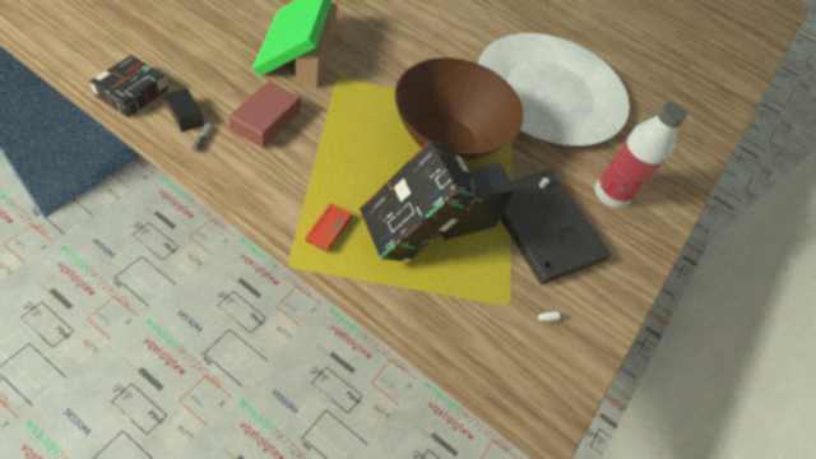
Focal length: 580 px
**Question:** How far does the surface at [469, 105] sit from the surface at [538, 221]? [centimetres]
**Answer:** 20.6 cm

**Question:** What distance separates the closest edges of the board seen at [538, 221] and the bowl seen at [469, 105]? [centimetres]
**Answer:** 4.0 cm

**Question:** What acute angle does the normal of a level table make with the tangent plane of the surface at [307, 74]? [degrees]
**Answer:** 0 degrees

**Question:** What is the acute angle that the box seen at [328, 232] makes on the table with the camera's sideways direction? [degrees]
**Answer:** 64 degrees

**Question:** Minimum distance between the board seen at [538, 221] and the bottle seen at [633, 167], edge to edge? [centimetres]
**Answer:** 5.5 cm

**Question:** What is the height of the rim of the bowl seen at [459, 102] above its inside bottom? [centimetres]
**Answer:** 7.3 cm

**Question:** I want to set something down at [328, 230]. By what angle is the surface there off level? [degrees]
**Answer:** 0 degrees

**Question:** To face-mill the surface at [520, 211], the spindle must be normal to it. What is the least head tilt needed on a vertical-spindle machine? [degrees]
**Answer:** 0 degrees

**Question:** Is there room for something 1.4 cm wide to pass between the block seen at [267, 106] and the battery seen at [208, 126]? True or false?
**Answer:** true

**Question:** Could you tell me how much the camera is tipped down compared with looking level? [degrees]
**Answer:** 55 degrees

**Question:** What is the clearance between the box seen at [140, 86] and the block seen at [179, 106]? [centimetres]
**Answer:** 2.1 cm

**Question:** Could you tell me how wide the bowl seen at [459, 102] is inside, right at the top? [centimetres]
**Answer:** 17.1 cm

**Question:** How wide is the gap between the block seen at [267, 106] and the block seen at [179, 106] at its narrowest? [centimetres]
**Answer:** 3.5 cm

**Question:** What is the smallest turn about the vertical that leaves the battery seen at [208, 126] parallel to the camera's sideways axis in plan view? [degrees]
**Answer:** 77 degrees

